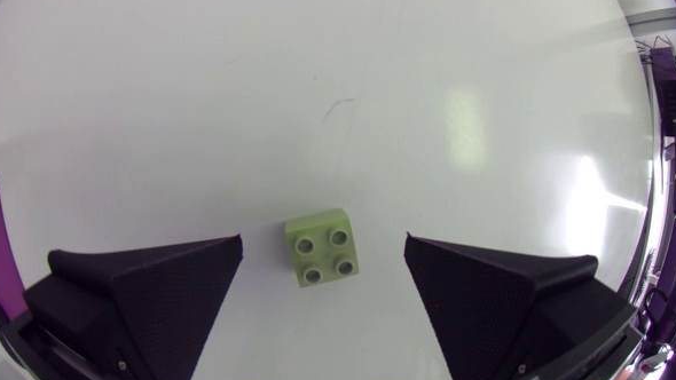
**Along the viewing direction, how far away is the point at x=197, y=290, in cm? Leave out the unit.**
6.9

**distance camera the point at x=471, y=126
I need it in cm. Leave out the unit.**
14.9

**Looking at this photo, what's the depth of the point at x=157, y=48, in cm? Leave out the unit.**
10.7

